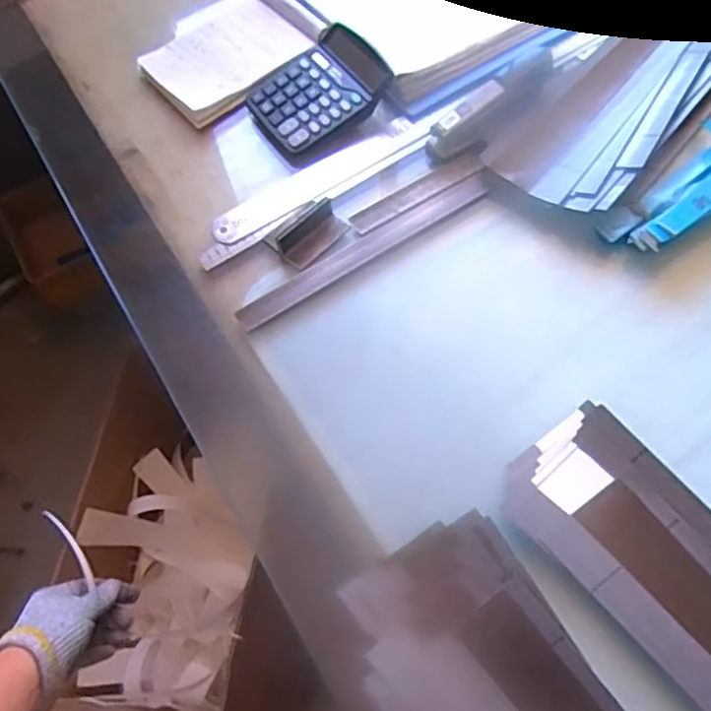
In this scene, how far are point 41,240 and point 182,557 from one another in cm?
94.3

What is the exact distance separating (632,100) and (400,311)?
1.150ft

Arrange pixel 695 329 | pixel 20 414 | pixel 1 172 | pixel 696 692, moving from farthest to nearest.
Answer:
pixel 1 172 > pixel 20 414 > pixel 695 329 > pixel 696 692

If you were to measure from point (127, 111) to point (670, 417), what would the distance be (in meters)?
0.70

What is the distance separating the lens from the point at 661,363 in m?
0.57

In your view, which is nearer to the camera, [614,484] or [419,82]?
[614,484]

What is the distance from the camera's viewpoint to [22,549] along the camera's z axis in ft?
4.46

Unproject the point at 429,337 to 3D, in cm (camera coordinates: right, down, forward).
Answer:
(7.1, -1.7, 60.5)

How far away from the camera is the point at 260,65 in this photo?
78.9 centimetres

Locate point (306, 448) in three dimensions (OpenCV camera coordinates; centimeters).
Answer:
(-4.4, 8.4, 57.5)

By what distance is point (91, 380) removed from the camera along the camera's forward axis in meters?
1.47

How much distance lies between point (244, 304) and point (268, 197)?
0.14 m

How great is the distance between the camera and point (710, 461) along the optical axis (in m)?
0.52

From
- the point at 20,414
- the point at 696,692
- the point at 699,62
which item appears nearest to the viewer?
the point at 696,692

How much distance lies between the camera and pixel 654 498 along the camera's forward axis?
493 mm

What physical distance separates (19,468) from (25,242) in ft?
1.79

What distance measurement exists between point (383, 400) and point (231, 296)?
190 millimetres

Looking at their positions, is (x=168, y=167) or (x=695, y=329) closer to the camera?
(x=695, y=329)

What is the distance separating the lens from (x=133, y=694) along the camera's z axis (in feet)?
2.86

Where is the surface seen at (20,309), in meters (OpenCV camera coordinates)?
(-0.834, -0.114, 1.582)

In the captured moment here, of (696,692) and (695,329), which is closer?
(696,692)

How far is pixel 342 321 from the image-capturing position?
0.61 metres

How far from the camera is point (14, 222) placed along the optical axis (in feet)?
5.00
